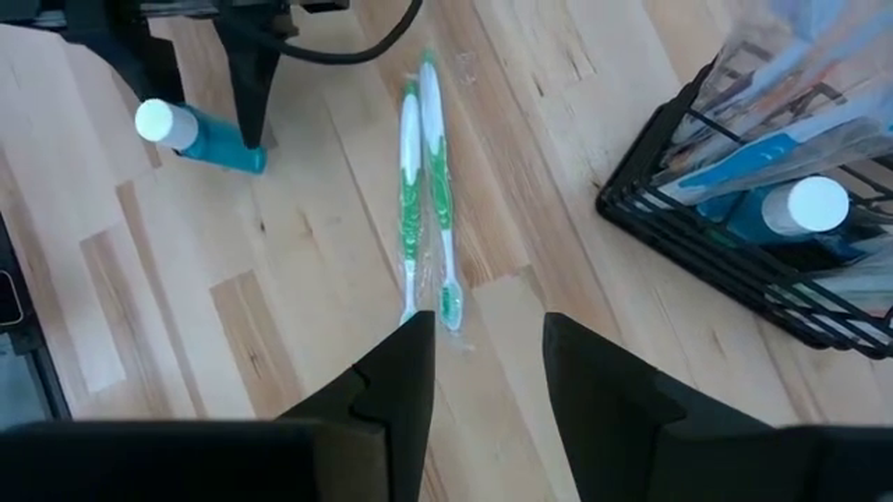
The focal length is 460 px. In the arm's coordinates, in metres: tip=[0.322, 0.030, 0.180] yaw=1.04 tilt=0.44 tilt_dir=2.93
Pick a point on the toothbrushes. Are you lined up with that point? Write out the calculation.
Toothbrushes: pixel (438, 181)
Going straight down, the gripper lands at: (505, 296)
Offset right in the image: about -0.043 m
Offset up in the image: about 0.075 m
Image right, in the arm's axes = (cos(yaw), sin(yaw)) = (cos(1.04), sin(1.04)) = (0.506, 0.862)
Image up, in the arm's axes = (-sin(yaw), cos(yaw)) = (-0.862, 0.506)
Move = offset right * image right + offset up * image up = -0.043 * (0.506, 0.862) + 0.075 * (-0.862, 0.506) = (-0.086, 0.001) m
Goal = tip + move = (0.322, 0.030) + (-0.086, 0.001) = (0.236, 0.031) m
Length of the move = sqrt((-0.086)^2 + 0.001^2) = 0.086 m
Lined up (within 0.02 m)? 0.086 >= 0.02, so no
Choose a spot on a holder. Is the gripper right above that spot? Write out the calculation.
Holder: pixel (755, 239)
Going straight down, the gripper lands at: (505, 296)
Offset right in the image: about 0.121 m
Offset up in the image: about 0.031 m
Image right, in the arm's axes = (cos(yaw), sin(yaw)) = (cos(1.04), sin(1.04)) = (0.506, 0.862)
Image up, in the arm's axes = (-sin(yaw), cos(yaw)) = (-0.862, 0.506)
Move = offset right * image right + offset up * image up = 0.121 * (0.506, 0.862) + 0.031 * (-0.862, 0.506) = (0.035, 0.120) m
Goal = tip + move = (0.322, 0.030) + (0.035, 0.120) = (0.357, 0.150) m
Length of the move = sqrt(0.035^2 + 0.120^2) = 0.125 m
Lined up (within 0.02 m)? 0.125 >= 0.02, so no
